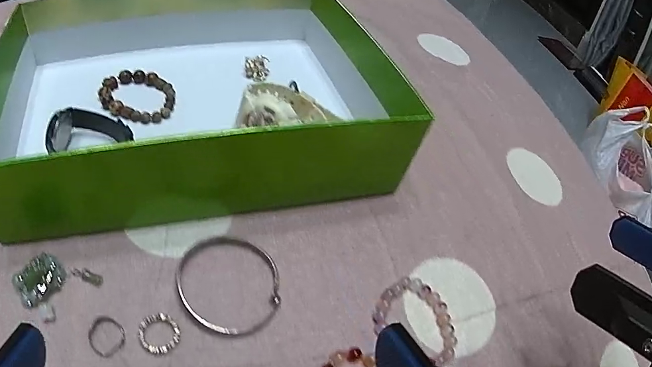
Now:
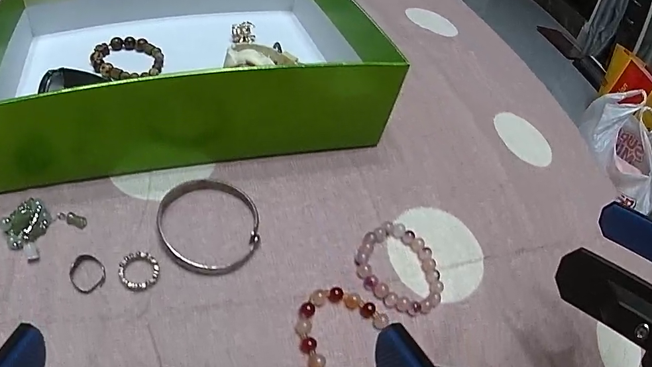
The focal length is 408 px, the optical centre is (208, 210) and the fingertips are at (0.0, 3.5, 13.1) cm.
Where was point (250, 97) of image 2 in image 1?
[270, 152]
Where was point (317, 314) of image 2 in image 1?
out of view
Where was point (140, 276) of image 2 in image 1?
[161, 339]
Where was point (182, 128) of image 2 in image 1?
[199, 181]
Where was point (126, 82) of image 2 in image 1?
[141, 141]
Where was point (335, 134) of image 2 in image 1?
[354, 183]
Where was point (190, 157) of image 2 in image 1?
[207, 210]
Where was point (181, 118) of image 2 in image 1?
[197, 172]
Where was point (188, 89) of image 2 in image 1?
[205, 148]
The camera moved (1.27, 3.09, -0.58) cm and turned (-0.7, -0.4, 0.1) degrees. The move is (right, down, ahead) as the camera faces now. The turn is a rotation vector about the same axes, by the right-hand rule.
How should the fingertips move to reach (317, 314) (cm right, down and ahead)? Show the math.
In image 1: out of view, so can't triangulate
Depth ≈ 20.8 cm
Right of the camera ≈ 5.8 cm
Down from the camera ≈ 5.6 cm
Offset = (right, down, depth) − fingertips = (5.8, 5.6, 20.8) − (0.0, 3.5, 13.1) = (5.8, 2.1, 7.7) cm
Would the fingertips close on that exact spot? no
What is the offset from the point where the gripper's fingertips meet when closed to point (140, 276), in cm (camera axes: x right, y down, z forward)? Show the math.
In image 1: (161, 339)
Lens distortion: small
Without the rotation = (161, 339) rotated by (0.7, 0.4, -0.1) degrees = (164, 334)
Disparity in y = 334 − 276 = 58 px
Pixels from centre = 334 − 210 = 124 px
Depth = (focal length × move down − pixels from centre × move ahead) ÷ disparity = (408 × 3.09 − 124 × (-0.58)) ÷ 58 = (1260.72 − (-71.92)) ÷ 58 = 1332.64 ÷ 58 = 23.0 cm
Right of the camera = (x − centre x) × depth ÷ focal length = (140 − 208) × 23.0 ÷ 408 = -3.8 cm
Down from the camera = (y − centre y) × depth ÷ focal length = (276 − 210) × 23.0 ÷ 408 = 3.7 cm
Offset = (right, down, depth) − fingertips = (-3.8, 3.7, 23.0) − (0.0, 3.5, 13.1) = (-3.8, 0.2, 9.9) cm
Would the fingertips close on that exact spot? no
